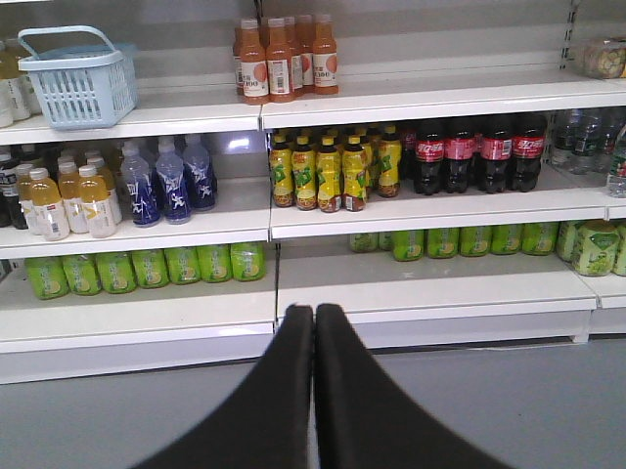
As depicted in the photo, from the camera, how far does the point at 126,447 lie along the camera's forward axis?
1.167 metres

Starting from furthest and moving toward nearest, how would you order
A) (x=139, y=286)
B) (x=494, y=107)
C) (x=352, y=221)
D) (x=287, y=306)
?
(x=139, y=286) → (x=287, y=306) → (x=352, y=221) → (x=494, y=107)

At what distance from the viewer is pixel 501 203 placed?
132.6 centimetres

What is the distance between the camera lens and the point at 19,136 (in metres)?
1.115

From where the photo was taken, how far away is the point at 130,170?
49.01 inches

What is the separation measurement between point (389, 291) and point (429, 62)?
0.689 m

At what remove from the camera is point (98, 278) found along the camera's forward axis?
4.861ft

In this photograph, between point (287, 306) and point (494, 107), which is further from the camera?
point (287, 306)

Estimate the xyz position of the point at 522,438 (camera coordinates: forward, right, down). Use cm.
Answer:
(114.1, 49.8, 51.4)

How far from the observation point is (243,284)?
149.2 cm

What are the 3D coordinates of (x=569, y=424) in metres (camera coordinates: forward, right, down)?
(1.170, 0.625, 0.494)

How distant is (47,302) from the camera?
145.0 centimetres

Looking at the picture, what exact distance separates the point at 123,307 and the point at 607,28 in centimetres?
162.3

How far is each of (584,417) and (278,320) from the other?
800 mm

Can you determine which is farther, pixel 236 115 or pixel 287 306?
pixel 287 306

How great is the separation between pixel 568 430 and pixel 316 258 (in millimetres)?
825

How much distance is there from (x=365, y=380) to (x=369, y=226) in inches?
47.18

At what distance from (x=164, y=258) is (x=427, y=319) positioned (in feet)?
2.621

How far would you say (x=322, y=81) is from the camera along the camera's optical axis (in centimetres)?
129.2

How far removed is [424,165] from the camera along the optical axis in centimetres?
135.7

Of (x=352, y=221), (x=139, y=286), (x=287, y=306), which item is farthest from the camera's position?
(x=139, y=286)

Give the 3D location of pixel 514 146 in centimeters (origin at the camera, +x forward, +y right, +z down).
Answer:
(132.2, 55.4, -20.0)

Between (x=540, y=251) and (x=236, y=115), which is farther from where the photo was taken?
(x=540, y=251)
